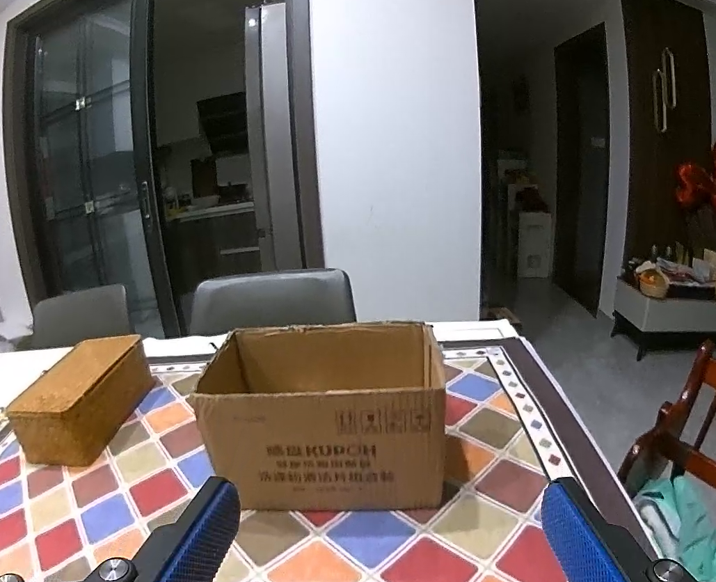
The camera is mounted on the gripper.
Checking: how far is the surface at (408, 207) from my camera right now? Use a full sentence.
The distance from the camera to the surface at (408, 207) is 60.5 in.
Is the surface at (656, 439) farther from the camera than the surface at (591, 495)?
Yes.
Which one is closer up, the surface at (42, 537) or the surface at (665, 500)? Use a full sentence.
Comparing how far the surface at (42, 537) and the surface at (665, 500) are from the camera, the nearer is the surface at (42, 537).
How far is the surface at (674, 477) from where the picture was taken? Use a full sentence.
The distance between the lens and the surface at (674, 477) is 21.0 in.
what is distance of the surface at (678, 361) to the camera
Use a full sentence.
The camera is separated from the surface at (678, 361) by 77.9 in.
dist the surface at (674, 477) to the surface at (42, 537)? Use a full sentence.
The distance from the surface at (674, 477) to the surface at (42, 537) is 37.4 in.
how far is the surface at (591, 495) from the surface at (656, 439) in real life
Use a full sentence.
The 3D distance between the surface at (656, 439) and the surface at (591, 495) comes to 9.4 in.
